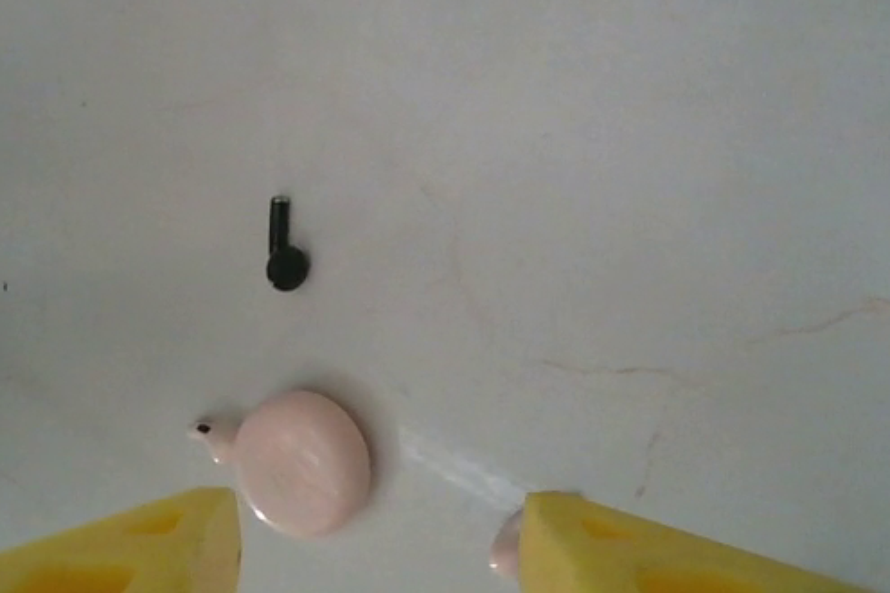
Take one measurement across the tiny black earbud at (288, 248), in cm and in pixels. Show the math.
Physical size ≈ 3.2 cm
Endpoints: (288, 198), (288, 290)
Apparent size = 290 - 198 = 92 px
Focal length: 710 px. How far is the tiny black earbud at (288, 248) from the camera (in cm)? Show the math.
Distance = focal length × physical size / apparent size = 710 × 3.2 / 92 = 24.7 cm
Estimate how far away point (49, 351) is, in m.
0.313
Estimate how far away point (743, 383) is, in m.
0.181
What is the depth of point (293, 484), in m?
0.232
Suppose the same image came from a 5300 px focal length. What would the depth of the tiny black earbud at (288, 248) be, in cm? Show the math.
Distance = focal length × physical size / apparent size = 5300 × 3.2 / 92 = 184.3 cm
